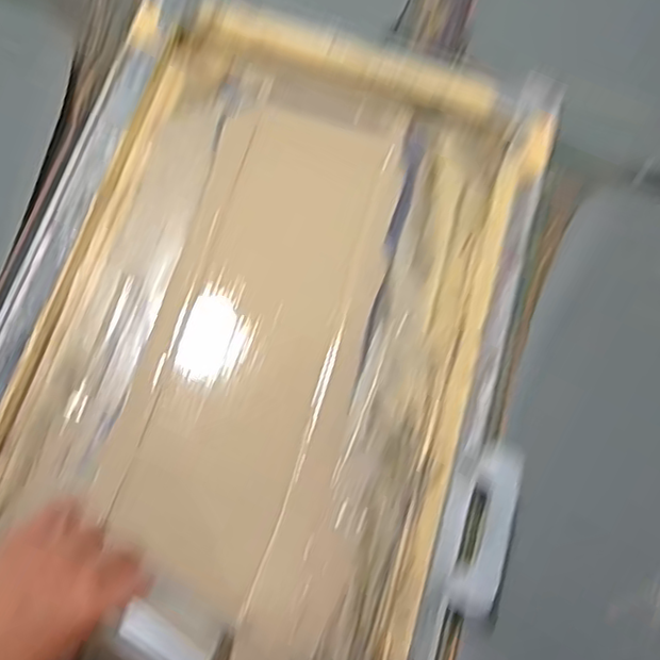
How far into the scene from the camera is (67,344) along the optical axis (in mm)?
596

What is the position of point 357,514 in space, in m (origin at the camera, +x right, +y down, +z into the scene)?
(0.022, 0.157, 0.585)

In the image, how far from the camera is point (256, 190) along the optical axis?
0.666 metres

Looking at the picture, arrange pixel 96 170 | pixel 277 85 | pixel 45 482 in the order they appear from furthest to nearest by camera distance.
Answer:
pixel 277 85, pixel 96 170, pixel 45 482

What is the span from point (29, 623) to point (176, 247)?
0.349 meters

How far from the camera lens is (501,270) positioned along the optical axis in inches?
25.39

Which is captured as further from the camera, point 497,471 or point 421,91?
point 421,91

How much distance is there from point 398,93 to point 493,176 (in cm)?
12.6

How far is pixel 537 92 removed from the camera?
699 mm

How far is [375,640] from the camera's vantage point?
1.819 feet

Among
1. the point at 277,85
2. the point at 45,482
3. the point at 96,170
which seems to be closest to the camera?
the point at 45,482

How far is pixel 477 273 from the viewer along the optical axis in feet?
2.102

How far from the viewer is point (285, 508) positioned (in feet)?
1.908

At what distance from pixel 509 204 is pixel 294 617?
418mm

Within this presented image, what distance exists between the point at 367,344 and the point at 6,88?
0.540 metres

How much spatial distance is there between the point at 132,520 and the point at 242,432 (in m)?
0.117

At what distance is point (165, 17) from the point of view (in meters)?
0.674

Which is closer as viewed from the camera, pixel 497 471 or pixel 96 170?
pixel 497 471

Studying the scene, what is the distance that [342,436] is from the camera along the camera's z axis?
1.985 ft

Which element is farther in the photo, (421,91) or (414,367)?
(421,91)

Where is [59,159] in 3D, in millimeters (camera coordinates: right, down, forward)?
(-257, -162, 633)

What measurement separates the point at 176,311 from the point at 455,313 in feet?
0.849

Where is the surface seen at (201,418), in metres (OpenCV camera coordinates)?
(-0.114, 0.078, 0.596)
